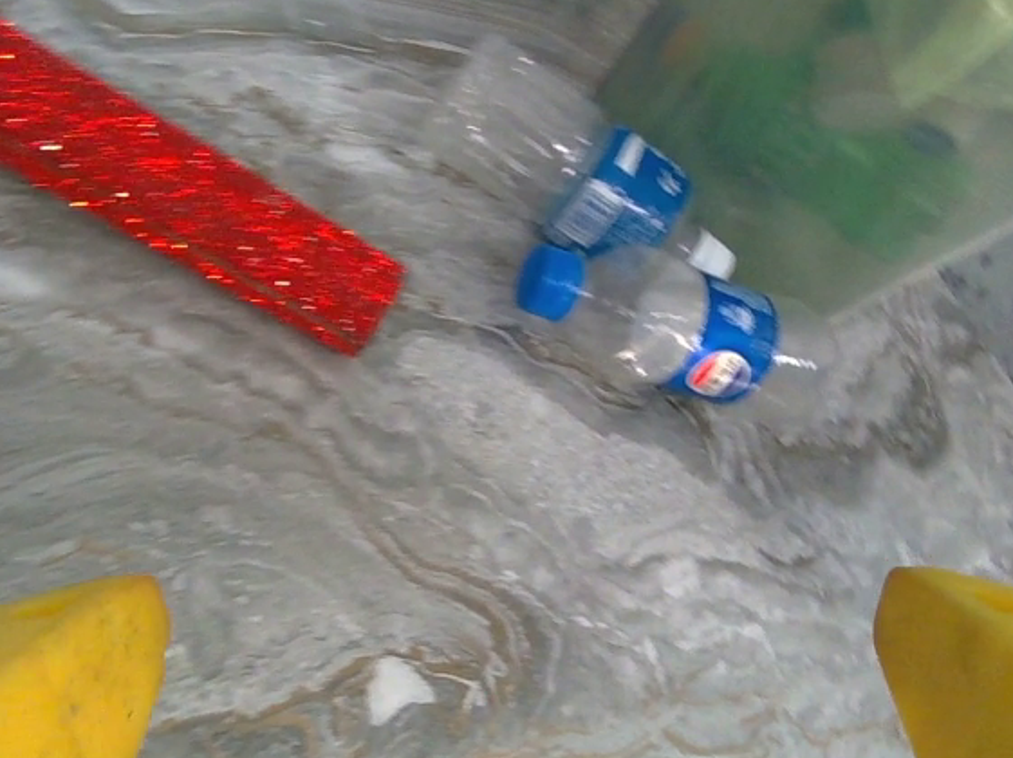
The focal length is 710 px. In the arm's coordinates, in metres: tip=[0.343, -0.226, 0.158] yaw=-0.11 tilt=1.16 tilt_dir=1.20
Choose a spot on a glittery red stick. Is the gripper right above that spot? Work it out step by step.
Glittery red stick: at (35, 110)
Where the gripper would land: (251, 740)
Gap right in the image ≈ -0.108 m
Gap up in the image ≈ 0.153 m
Image right, in the arm's axes = (cos(yaw), sin(yaw)) = (cos(-0.11), sin(-0.11)) = (0.994, -0.110)
Image up, in the arm's axes = (-sin(yaw), cos(yaw)) = (0.110, 0.994)
Move = gap right × image right + gap up × image up = -0.108 × (0.994, -0.110) + 0.153 × (0.110, 0.994) = (-0.091, 0.164) m
Target = tip + move = (0.343, -0.226) + (-0.091, 0.164) = (0.252, -0.062) m
Length of the move = √((-0.091)² + 0.164²) = 0.188 m
Lined up (within 0.02 m)? 0.188 ≥ 0.02, so no
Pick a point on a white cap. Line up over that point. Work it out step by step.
White cap: at (708, 255)
Where the gripper would land: (251, 740)
Gap right in the image ≈ 0.160 m
Gap up in the image ≈ 0.215 m
Image right, in the arm's axes = (cos(yaw), sin(yaw)) = (cos(-0.11), sin(-0.11)) = (0.994, -0.110)
Image up, in the arm's axes = (-sin(yaw), cos(yaw)) = (0.110, 0.994)
Move = gap right × image right + gap up × image up = 0.160 × (0.994, -0.110) + 0.215 × (0.110, 0.994) = (0.183, 0.196) m
Target = tip + move = (0.343, -0.226) + (0.183, 0.196) = (0.526, -0.030) m
Length of the move = √(0.183² + 0.196²) = 0.268 m
Already lined up (within 0.02 m)? 0.268 ≥ 0.02, so no
